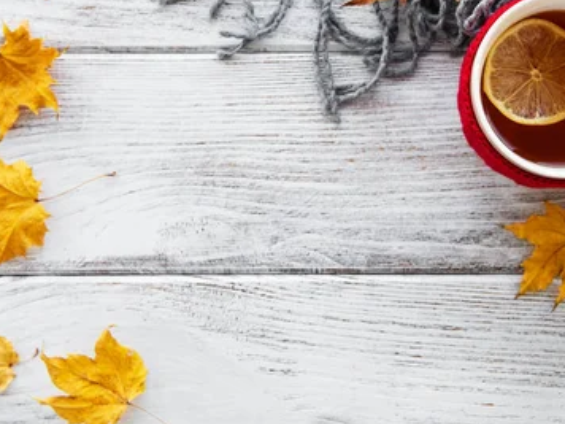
Q: Depth estimate for the autumn leaf on wood at (x=100, y=388), please. A rough figure will do.
A: The depth is 53 centimetres.
Q: what depth is the lemon slice at
A rough figure will do.
A: The lemon slice sits about 51 centimetres away.
Q: Depth reading at the spot at pixel (x=57, y=254)? A rough figure will do.
A: It's about 54 centimetres away.
Q: The spot at pixel (x=210, y=169) — depth? A rough figure will do.
A: About 55 centimetres.
